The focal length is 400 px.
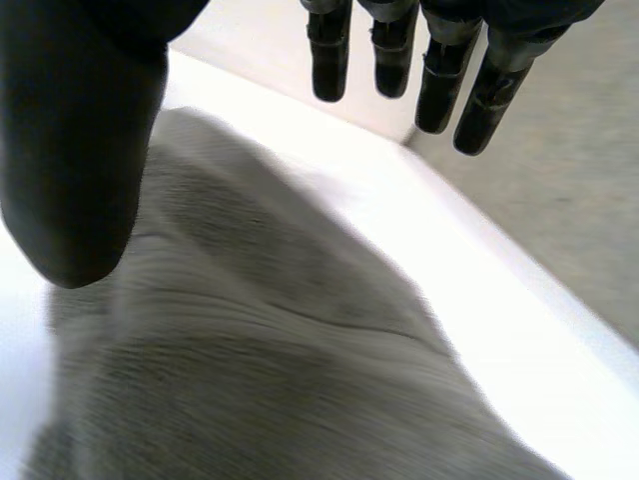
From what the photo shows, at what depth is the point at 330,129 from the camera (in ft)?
2.24

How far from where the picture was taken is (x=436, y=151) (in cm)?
83.7

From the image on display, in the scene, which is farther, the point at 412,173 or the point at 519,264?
the point at 412,173

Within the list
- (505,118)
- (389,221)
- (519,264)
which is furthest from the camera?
(505,118)

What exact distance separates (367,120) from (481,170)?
24.7 centimetres

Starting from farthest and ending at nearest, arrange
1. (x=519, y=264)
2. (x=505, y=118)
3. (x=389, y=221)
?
(x=505, y=118)
(x=519, y=264)
(x=389, y=221)

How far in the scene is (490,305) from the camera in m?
0.43

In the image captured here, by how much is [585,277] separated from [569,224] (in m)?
0.09

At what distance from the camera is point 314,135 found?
2.008 ft

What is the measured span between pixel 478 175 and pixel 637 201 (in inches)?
10.07

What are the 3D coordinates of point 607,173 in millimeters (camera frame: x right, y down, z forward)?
(432, -94, 578)

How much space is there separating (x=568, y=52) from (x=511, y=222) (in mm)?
294

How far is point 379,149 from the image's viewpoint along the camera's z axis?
0.74m

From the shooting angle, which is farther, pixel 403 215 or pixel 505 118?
pixel 505 118

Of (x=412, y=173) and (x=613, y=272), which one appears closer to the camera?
(x=613, y=272)

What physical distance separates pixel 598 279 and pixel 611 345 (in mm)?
111

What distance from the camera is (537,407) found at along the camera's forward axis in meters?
0.32

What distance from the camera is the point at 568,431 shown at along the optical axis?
30.9cm

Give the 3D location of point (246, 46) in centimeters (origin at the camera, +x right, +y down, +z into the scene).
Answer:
(-11.4, -31.0, 63.8)

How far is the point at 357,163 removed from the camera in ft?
1.98

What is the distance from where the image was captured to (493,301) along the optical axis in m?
0.44

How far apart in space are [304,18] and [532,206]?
0.49 meters

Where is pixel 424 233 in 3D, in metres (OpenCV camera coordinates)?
(0.140, -0.004, 0.508)
